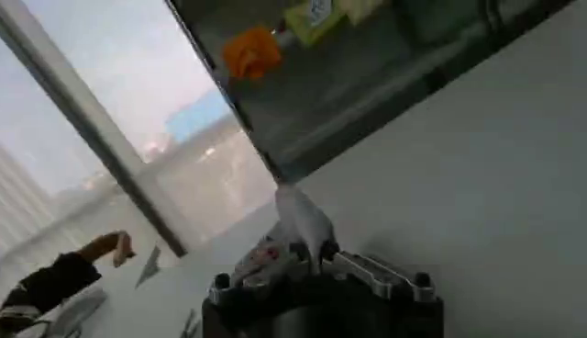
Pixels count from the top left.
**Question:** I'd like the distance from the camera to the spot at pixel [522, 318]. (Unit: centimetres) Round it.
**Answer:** ~18cm

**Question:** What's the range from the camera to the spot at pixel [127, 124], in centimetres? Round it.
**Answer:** ~155cm

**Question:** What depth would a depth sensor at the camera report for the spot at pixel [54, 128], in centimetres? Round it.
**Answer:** ~151cm

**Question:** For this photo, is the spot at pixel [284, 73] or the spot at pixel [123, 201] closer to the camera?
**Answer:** the spot at pixel [284, 73]

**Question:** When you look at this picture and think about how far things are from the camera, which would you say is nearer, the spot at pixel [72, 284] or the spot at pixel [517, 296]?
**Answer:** the spot at pixel [517, 296]

